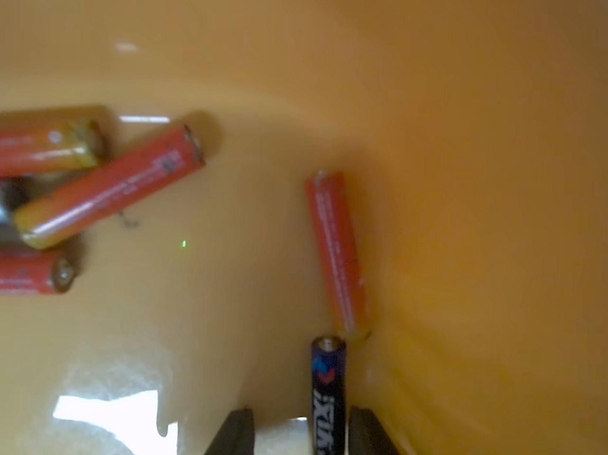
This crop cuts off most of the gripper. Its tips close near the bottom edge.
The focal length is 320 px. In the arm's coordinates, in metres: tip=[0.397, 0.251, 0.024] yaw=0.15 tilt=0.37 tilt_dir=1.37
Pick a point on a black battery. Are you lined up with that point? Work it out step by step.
Black battery: pixel (328, 414)
Going straight down, the gripper lands at: (299, 418)
Offset right in the picture ≈ 0.007 m
Offset up in the picture ≈ 0.008 m
Picture right, in the arm's axes = (cos(yaw), sin(yaw)) = (cos(0.15), sin(0.15)) = (0.989, 0.149)
Picture up, in the arm's axes = (-sin(yaw), cos(yaw)) = (-0.149, 0.989)
Move = offset right × picture right + offset up × picture up = 0.007 × (0.989, 0.149) + 0.008 × (-0.149, 0.989) = (0.006, 0.009) m
New position = tip + move = (0.397, 0.251) + (0.006, 0.009) = (0.403, 0.260) m
Length of the move = √(0.006² + 0.009²) = 0.011 m
Lined up (within 0.02 m)? 0.011 < 0.02, so yes
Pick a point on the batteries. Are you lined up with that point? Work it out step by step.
Batteries: pixel (109, 188)
Going straight down, the gripper lands at: (299, 418)
Offset right in the picture ≈ -0.046 m
Offset up in the picture ≈ 0.066 m
Picture right, in the arm's axes = (cos(yaw), sin(yaw)) = (cos(0.15), sin(0.15)) = (0.989, 0.149)
Picture up, in the arm's axes = (-sin(yaw), cos(yaw)) = (-0.149, 0.989)
Move = offset right × picture right + offset up × picture up = -0.046 × (0.989, 0.149) + 0.066 × (-0.149, 0.989) = (-0.055, 0.058) m
New position = tip + move = (0.397, 0.251) + (-0.055, 0.058) = (0.342, 0.309) m
Length of the move = √((-0.055)² + 0.058²) = 0.080 m
Lined up (within 0.02 m)? 0.080 ≥ 0.02, so no
